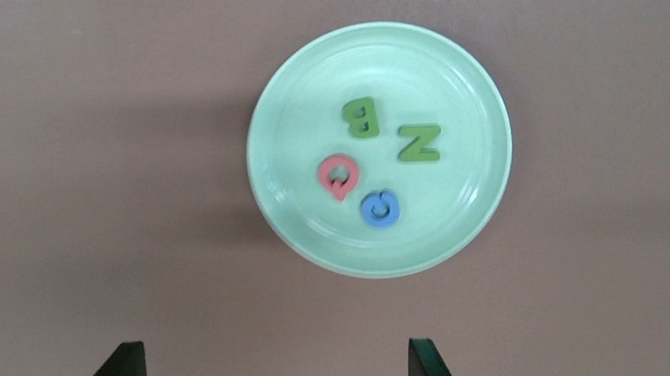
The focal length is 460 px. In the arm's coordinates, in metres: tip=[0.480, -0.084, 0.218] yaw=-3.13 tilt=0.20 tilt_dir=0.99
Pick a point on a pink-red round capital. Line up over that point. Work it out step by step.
Pink-red round capital: at (337, 177)
Where the gripper would land: (321, 182)
Gap right in the image ≈ 0.013 m
Gap up in the image ≈ 0.003 m
Image right, in the arm's axes = (cos(yaw), sin(yaw)) = (cos(-3.13), sin(-3.13)) = (-1.000, -0.012)
Image up, in the arm's axes = (-sin(yaw), cos(yaw)) = (0.012, -1.000)
Move = gap right × image right + gap up × image up = 0.013 × (-1.000, -0.012) + 0.003 × (0.012, -1.000) = (-0.013, -0.003) m
New position = tip + move = (0.480, -0.084) + (-0.013, -0.003) = (0.467, -0.087) m
Length of the move = √((-0.013)² + (-0.003)²) = 0.013 m
Lined up before the move (within 0.02 m)? 0.013 < 0.02, so yes
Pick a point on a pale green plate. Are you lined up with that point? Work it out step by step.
Pale green plate: at (445, 74)
Where the gripper would land: (321, 182)
Gap right in the image ≈ 0.092 m
Gap up in the image ≈ 0.084 m
Image right, in the arm's axes = (cos(yaw), sin(yaw)) = (cos(-3.13), sin(-3.13)) = (-1.000, -0.012)
Image up, in the arm's axes = (-sin(yaw), cos(yaw)) = (0.012, -1.000)
Move = gap right × image right + gap up × image up = 0.092 × (-1.000, -0.012) + 0.084 × (0.012, -1.000) = (-0.091, -0.085) m
New position = tip + move = (0.480, -0.084) + (-0.091, -0.085) = (0.389, -0.169) m
Length of the move = √((-0.091)² + (-0.085)²) = 0.125 m
Lined up (within 0.02 m)? 0.125 ≥ 0.02, so no
